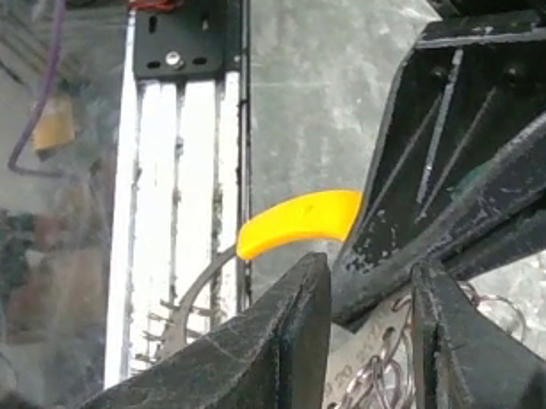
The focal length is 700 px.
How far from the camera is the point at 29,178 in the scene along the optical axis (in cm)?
54.7

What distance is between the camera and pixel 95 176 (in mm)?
537

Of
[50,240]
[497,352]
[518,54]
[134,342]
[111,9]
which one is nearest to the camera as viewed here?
[497,352]

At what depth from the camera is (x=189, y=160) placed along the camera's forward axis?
524mm

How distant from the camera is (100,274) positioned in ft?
1.68

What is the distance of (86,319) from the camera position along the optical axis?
506 mm

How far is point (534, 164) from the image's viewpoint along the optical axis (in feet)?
0.48

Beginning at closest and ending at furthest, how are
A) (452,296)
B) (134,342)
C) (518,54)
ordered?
(452,296), (518,54), (134,342)

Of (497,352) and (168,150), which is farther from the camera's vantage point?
(168,150)

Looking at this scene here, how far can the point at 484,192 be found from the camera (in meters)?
0.15

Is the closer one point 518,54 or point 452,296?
point 452,296

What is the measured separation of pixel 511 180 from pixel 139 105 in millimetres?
428

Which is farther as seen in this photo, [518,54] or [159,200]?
[159,200]

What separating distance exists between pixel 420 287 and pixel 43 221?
45.1 cm

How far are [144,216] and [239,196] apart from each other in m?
0.07

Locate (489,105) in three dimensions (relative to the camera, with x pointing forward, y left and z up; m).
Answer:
(0.174, -0.056, 0.026)

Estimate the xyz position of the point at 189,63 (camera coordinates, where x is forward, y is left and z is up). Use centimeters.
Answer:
(53.6, 6.0, 10.5)

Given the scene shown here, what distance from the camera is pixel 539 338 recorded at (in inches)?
17.16

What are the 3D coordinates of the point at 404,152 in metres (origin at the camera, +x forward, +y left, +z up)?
(0.192, -0.037, 0.015)

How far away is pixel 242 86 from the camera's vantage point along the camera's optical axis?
1.762 feet

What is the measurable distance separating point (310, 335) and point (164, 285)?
0.38 m

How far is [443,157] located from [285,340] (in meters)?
0.09

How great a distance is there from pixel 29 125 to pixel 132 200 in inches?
4.10
